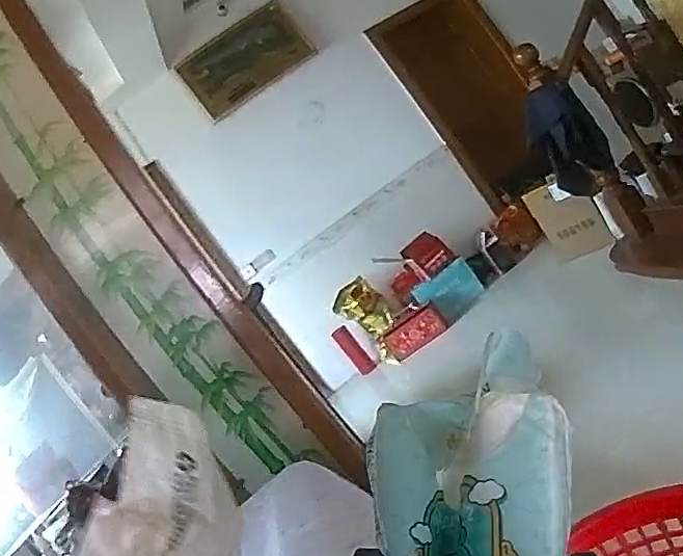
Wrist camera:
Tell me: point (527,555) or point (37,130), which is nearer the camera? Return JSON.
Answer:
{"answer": "point (527,555)"}
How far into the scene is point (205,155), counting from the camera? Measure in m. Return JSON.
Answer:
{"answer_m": 4.69}
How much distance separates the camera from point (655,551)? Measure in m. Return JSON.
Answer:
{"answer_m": 0.30}
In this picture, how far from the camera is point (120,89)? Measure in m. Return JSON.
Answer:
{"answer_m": 4.37}
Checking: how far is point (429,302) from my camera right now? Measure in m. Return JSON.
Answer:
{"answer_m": 4.31}
